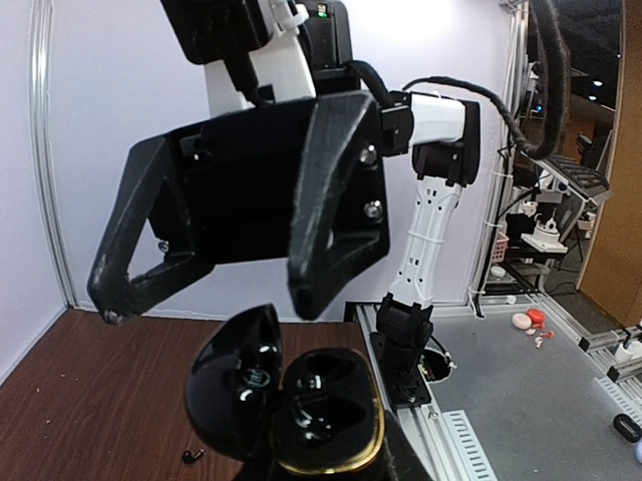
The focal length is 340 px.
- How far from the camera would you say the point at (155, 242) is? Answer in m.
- about 0.657 meters
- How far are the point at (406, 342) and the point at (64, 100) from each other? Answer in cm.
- about 84.5 centimeters
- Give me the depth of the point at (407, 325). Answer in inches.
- about 19.4 inches
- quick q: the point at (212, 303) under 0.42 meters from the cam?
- no
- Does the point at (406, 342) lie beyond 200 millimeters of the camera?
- yes
